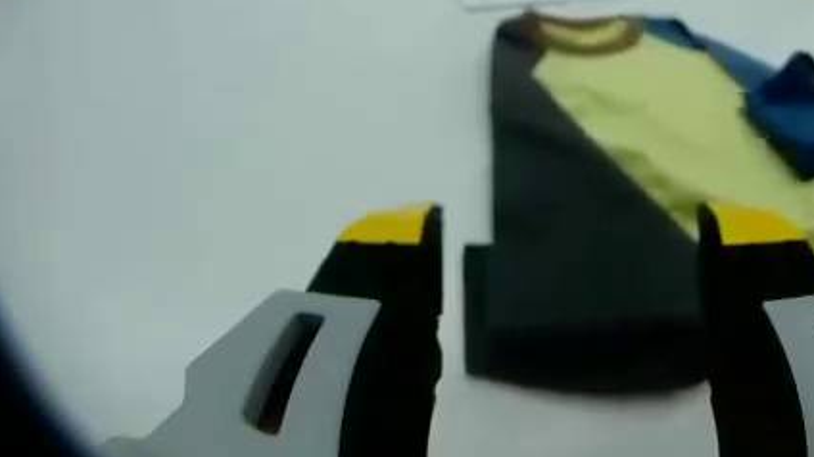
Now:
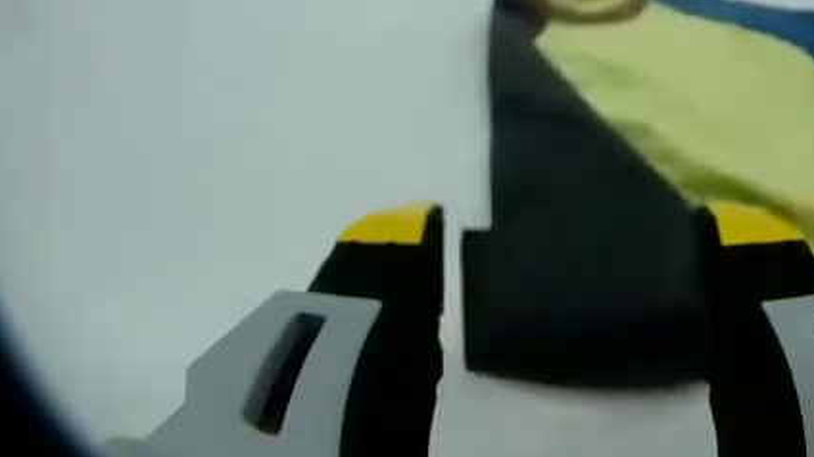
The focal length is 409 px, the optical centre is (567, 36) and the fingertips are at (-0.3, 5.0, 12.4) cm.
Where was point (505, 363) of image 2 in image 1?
[504, 368]
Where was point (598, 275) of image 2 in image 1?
[593, 287]
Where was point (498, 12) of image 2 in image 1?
[498, 43]
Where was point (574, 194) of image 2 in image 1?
[571, 215]
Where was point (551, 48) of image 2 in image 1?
[550, 79]
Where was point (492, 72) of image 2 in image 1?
[492, 100]
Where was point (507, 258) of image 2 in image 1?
[508, 272]
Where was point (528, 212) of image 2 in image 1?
[529, 231]
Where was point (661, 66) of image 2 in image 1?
[655, 96]
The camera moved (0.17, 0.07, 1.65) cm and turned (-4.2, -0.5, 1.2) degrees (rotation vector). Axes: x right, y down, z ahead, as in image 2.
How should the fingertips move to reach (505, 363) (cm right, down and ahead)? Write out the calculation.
Same point in image 1: (504, 368)
Lens distortion: too large to triangulate
Depth by eye ≈ 12.7 cm
Right of the camera ≈ -2.6 cm
Down from the camera ≈ 13.5 cm
From the fingertips = (right, down, depth) − fingertips = (-2.6, 13.5, 12.7) − (-0.3, 5.0, 12.4) = (-2.3, 8.5, 0.3) cm
Would closing now pinch that exact spot? no
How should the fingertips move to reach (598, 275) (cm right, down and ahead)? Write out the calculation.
Same point in image 1: (593, 287)
Lens distortion: too large to triangulate
Depth by eye ≈ 14.9 cm
Right of the camera ≈ 1.3 cm
Down from the camera ≈ 9.9 cm
From the fingertips = (right, down, depth) − fingertips = (1.3, 9.9, 14.9) − (-0.3, 5.0, 12.4) = (1.6, 4.9, 2.5) cm
Would closing now pinch that exact spot? no
